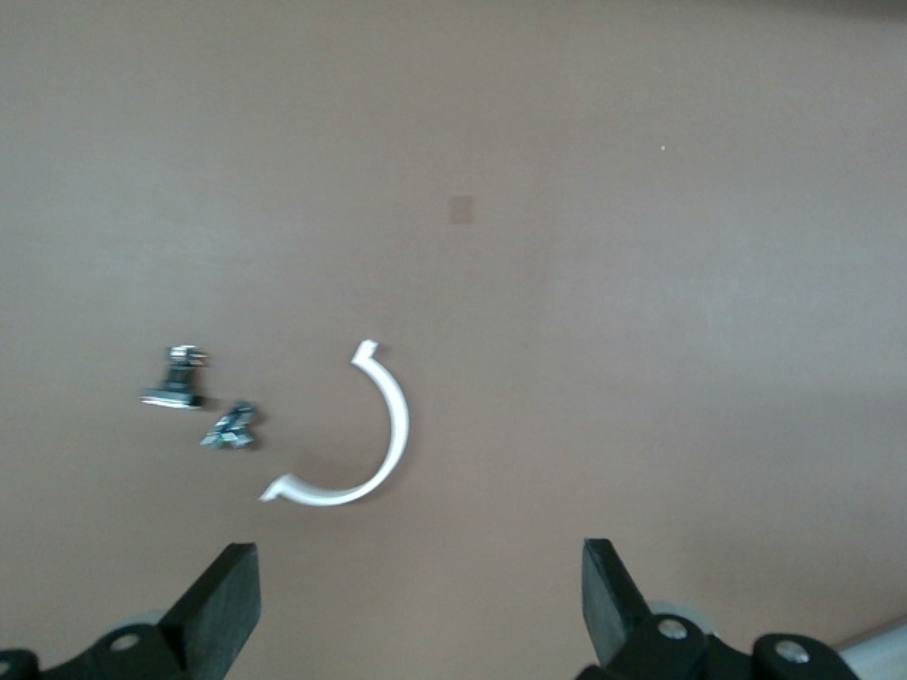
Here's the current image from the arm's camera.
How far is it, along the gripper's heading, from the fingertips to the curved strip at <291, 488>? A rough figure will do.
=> 40 centimetres
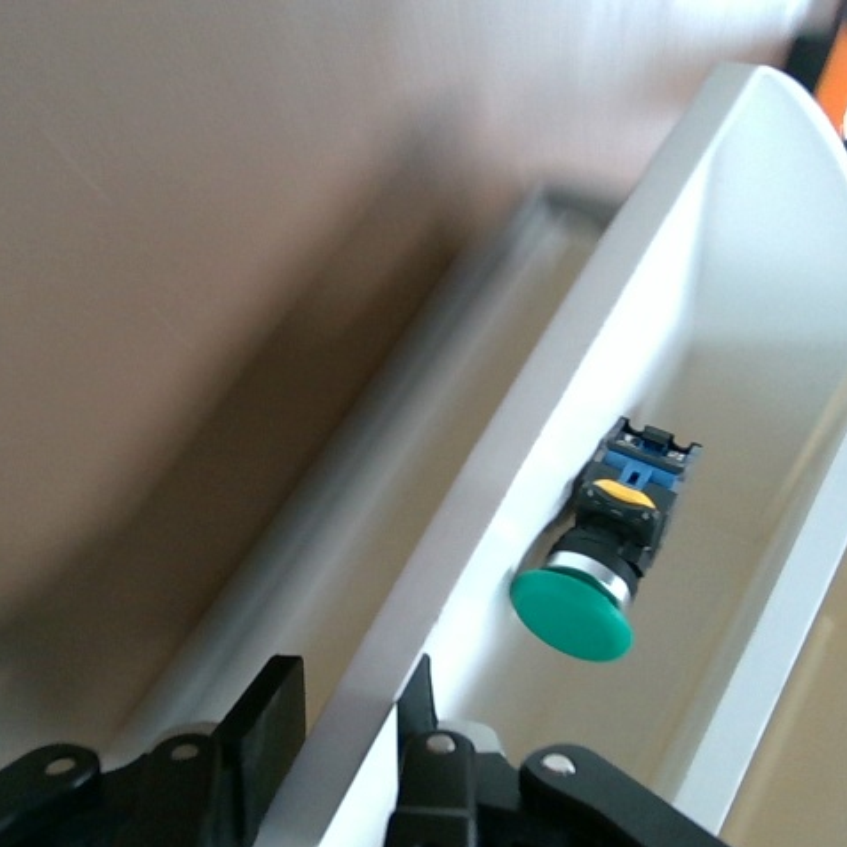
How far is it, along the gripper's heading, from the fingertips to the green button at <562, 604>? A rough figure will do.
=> 4 centimetres
